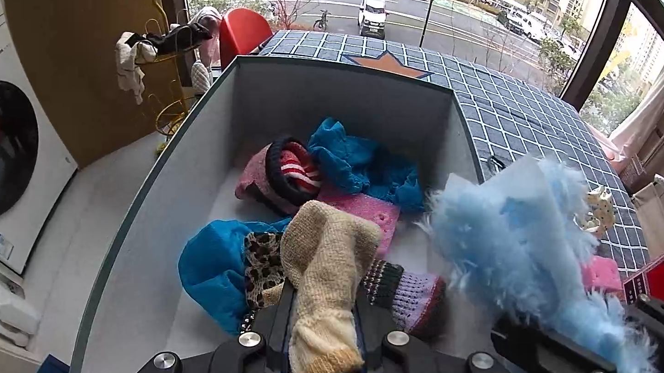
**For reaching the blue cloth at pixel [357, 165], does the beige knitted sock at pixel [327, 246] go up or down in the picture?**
up

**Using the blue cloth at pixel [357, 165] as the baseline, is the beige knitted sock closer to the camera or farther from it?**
closer

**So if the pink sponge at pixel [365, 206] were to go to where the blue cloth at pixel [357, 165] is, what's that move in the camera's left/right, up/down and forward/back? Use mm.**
5 left; 35 up; 7 forward

